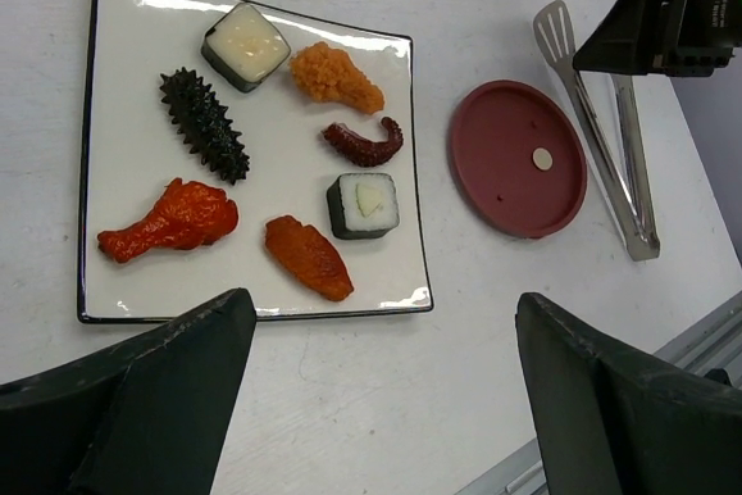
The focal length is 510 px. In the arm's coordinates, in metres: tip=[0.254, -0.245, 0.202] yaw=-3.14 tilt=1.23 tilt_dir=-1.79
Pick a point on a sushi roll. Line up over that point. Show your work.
Sushi roll: pixel (363, 205)
Going straight down, the gripper lands at: (231, 346)
Error right in the image: about 0.069 m
Error up in the image: about 0.094 m
Image right, in the arm's axes = (cos(yaw), sin(yaw)) = (cos(-3.14), sin(-3.14)) = (-1.000, -0.002)
Image up, in the arm's axes = (-sin(yaw), cos(yaw)) = (0.002, -1.000)
Move = error right * image right + error up * image up = 0.069 * (-1.000, -0.002) + 0.094 * (0.002, -1.000) = (-0.069, -0.094) m
New position = tip + move = (0.254, -0.245) + (-0.069, -0.094) = (0.185, -0.339) m
Length of the move = sqrt((-0.069)^2 + (-0.094)^2) = 0.117 m
Lined up to begin with (within 0.02 m)? 0.117 >= 0.02, so no
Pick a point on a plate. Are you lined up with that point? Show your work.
Plate: pixel (517, 151)
Going straight down, the gripper lands at: (231, 346)
Error right in the image: about 0.229 m
Error up in the image: about 0.182 m
Image right, in the arm's axes = (cos(yaw), sin(yaw)) = (cos(-3.14), sin(-3.14)) = (-1.000, -0.002)
Image up, in the arm's axes = (-sin(yaw), cos(yaw)) = (0.002, -1.000)
Move = error right * image right + error up * image up = 0.229 * (-1.000, -0.002) + 0.182 * (0.002, -1.000) = (-0.229, -0.182) m
New position = tip + move = (0.254, -0.245) + (-0.229, -0.182) = (0.025, -0.427) m
Length of the move = sqrt((-0.229)^2 + (-0.182)^2) = 0.293 m
Lined up (within 0.02 m)? 0.293 >= 0.02, so no
